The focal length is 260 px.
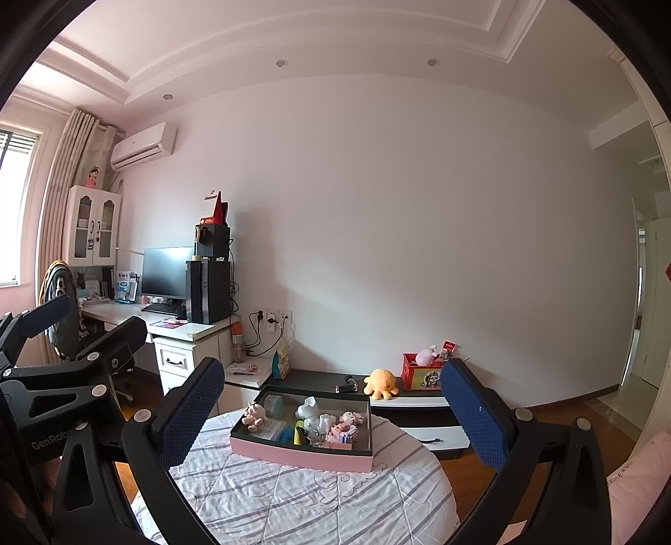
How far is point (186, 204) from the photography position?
1680mm

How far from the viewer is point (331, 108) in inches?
62.02

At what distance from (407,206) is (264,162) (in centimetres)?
99.3

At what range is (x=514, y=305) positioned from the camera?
144.0cm

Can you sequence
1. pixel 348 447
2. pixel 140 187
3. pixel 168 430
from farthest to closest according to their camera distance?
1. pixel 140 187
2. pixel 348 447
3. pixel 168 430

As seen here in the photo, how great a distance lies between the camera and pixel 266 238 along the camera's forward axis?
5.271ft

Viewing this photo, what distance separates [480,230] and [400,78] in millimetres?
1276

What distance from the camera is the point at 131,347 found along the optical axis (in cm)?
9.9

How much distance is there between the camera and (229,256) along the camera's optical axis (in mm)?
1545

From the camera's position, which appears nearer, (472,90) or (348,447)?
(348,447)

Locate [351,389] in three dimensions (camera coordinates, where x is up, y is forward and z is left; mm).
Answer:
(-616, 1275, -85)

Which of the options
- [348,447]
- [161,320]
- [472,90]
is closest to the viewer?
[348,447]

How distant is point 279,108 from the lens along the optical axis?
1613mm

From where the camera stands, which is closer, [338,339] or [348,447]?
[348,447]

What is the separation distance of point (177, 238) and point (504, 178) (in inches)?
95.07

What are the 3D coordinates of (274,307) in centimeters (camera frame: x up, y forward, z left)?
(-21.7, 159.6, 38.7)

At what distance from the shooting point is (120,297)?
1.679m

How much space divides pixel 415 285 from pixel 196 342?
1272 millimetres

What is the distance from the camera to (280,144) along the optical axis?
160.9cm

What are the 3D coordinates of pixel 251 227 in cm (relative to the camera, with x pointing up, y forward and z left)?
(30.0, 161.9, 54.7)

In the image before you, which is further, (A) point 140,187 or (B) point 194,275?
(A) point 140,187

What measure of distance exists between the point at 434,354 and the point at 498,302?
583mm

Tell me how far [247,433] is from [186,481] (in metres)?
0.170
